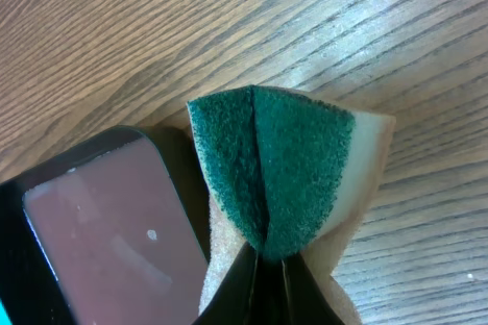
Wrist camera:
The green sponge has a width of 3.9 centimetres.
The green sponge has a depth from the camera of 8.6 centimetres.
